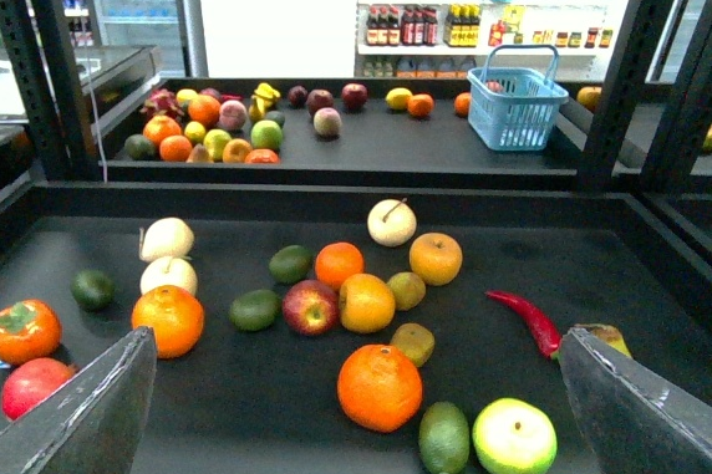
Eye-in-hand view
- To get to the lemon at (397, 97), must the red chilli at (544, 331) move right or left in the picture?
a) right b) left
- b
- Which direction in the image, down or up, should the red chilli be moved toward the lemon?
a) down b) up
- b
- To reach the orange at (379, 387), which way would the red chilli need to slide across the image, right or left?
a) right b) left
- b
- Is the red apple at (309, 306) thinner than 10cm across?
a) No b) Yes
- b
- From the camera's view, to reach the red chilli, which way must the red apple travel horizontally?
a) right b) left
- a
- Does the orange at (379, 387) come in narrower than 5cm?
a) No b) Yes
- a
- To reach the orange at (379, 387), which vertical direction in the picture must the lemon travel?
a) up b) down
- b
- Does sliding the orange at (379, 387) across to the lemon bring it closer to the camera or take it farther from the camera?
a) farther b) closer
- a
